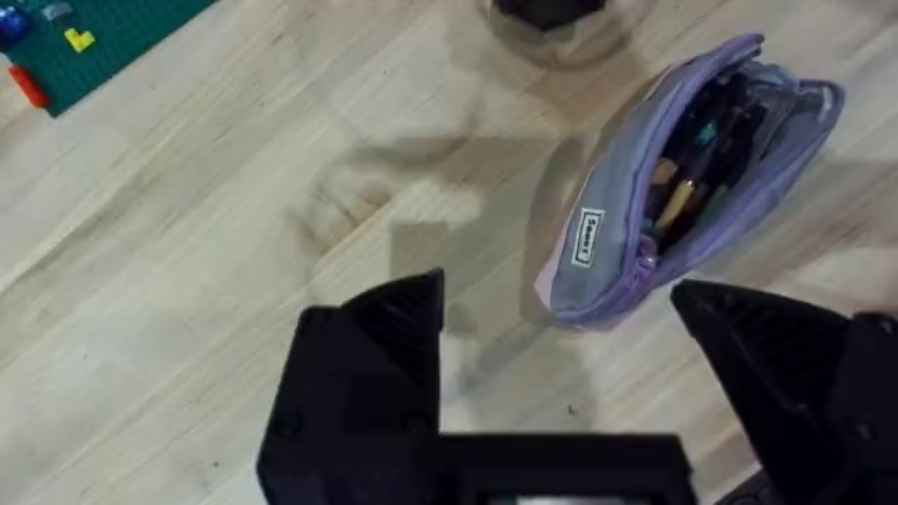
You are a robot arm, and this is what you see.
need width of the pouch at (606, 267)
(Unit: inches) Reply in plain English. The span of the pouch at (606, 267) from edge to edge is 4.0 in.
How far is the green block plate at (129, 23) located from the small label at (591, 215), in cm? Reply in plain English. Straight-line distance, the green block plate at (129, 23) to the small label at (591, 215): 37.2 cm.
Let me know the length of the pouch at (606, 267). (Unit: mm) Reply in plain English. The actual length of the pouch at (606, 267) is close to 225 mm.
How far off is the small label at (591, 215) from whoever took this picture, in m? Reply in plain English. The small label at (591, 215) is at a depth of 0.343 m.
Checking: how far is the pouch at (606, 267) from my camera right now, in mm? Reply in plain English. From the lens, the pouch at (606, 267) is about 326 mm away.
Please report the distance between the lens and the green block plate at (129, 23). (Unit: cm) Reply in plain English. The range from the camera to the green block plate at (129, 23) is 38.8 cm.
